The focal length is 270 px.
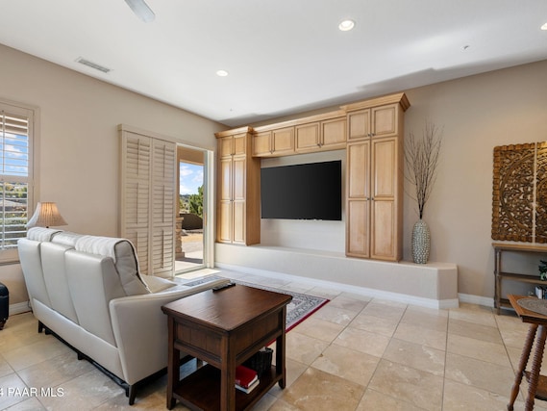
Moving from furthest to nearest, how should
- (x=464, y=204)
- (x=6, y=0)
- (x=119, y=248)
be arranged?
1. (x=464, y=204)
2. (x=6, y=0)
3. (x=119, y=248)

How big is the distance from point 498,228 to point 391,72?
2347 mm

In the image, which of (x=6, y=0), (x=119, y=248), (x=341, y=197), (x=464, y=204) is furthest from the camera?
(x=341, y=197)

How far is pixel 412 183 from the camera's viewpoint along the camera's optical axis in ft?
12.5

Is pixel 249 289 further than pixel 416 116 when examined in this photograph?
No

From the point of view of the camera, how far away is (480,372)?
2010 mm

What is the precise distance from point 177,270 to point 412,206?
4.04 metres

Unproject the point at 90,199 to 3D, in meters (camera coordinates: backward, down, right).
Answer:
(-3.59, -0.07, -2.42)

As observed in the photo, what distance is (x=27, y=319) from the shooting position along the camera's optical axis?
9.40ft

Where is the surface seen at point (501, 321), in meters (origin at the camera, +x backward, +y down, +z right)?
(-2.89, 1.26, 2.47)

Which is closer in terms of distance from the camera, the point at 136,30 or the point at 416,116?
the point at 136,30

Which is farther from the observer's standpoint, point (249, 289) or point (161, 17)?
point (161, 17)

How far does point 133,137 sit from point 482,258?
5.04 metres

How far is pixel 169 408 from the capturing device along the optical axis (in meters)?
1.60

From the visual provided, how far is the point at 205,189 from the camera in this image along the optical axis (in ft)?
17.7

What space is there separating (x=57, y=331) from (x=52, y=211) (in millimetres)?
1325

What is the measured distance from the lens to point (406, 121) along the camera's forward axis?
12.8 ft

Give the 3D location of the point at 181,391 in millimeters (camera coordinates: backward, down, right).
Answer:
(-1599, 1101, -547)

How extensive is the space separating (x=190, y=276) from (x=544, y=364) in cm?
440

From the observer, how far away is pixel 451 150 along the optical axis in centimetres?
358

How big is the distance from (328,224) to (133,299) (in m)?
3.46

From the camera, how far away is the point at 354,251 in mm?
3921

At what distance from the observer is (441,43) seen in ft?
9.13
